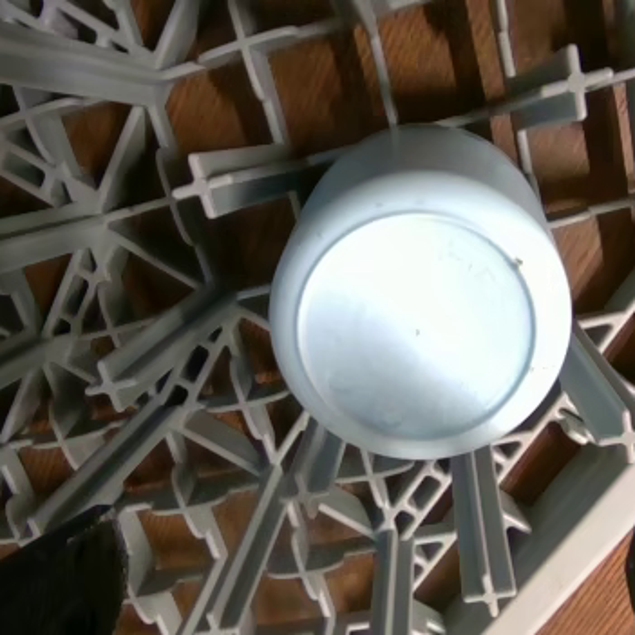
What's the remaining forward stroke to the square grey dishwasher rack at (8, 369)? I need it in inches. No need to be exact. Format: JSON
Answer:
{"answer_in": 4}
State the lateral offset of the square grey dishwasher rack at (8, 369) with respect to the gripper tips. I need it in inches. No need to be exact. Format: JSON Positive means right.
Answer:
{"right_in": -5}
